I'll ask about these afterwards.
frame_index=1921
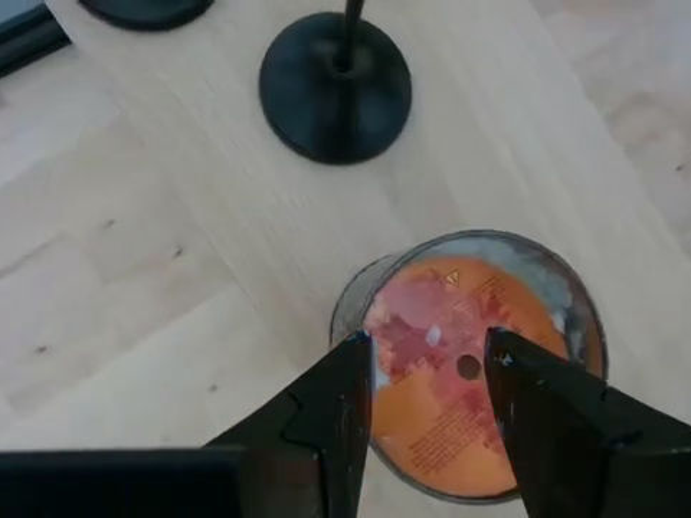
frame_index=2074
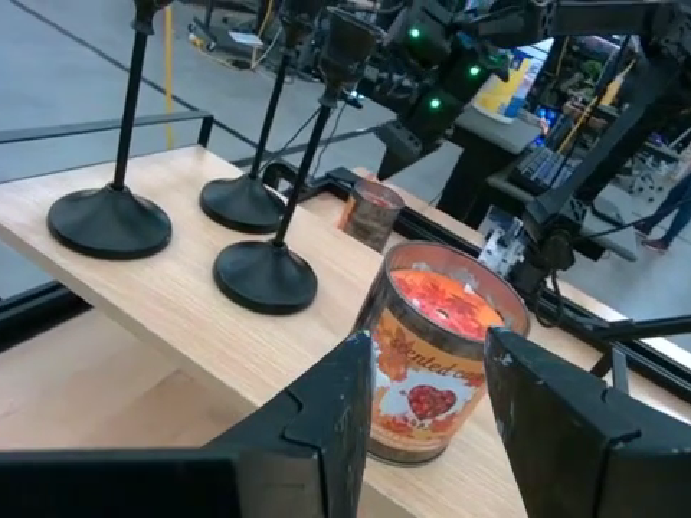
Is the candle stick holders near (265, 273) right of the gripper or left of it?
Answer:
left
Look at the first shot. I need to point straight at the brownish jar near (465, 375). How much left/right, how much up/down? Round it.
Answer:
right: 1cm and down: 2cm
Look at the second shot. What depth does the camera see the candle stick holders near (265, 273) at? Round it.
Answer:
29cm
